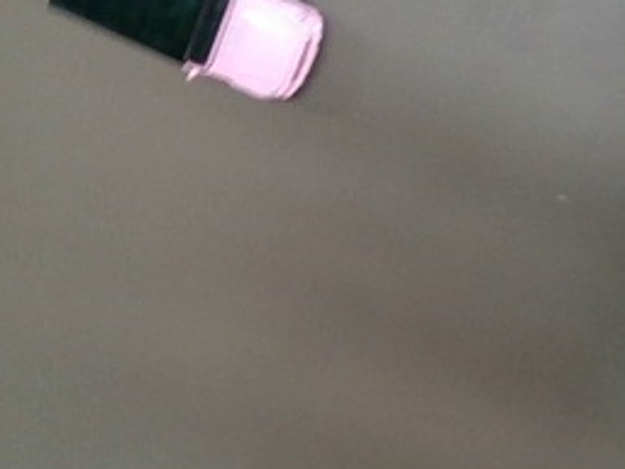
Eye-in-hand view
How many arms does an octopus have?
Eight arms
What distance separates the point at <338, 20> from the camera? Use a full sentence.
The camera is separated from the point at <338, 20> by 49.2 centimeters.
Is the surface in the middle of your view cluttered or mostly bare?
The surface in the middle is mostly bare.
Check which of the spot at pixel <191, 10> and the point at <550, 428> is farther from the camera. Use a full sentence.
Of the spot at pixel <191, 10> and the point at <550, 428>, the more distant from the viewpoint is the point at <550, 428>.
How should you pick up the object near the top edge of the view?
Grip it gently by its sides
What distance is the point at <130, 177> from the camera at? Use a full sentence.
In camera coordinates, the point at <130, 177> has a depth of 53.8 centimeters.
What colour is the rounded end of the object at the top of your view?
Light pink
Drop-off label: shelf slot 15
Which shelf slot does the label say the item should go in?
The item should go in shelf slot 15.
